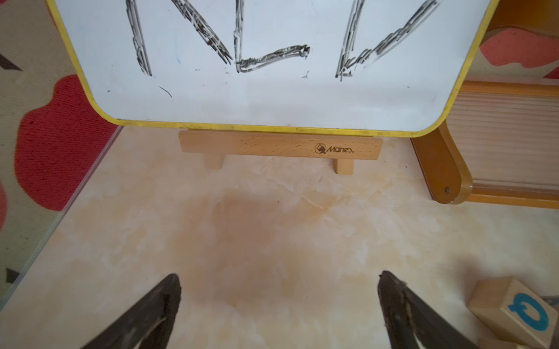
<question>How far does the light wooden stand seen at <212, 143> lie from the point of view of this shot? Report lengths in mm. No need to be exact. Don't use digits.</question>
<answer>One hundred eighty-nine millimetres</answer>
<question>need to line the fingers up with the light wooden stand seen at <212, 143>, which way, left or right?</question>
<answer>Left</answer>
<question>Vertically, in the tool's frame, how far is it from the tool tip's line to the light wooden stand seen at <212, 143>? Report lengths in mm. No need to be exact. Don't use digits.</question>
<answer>Twenty-five millimetres up</answer>
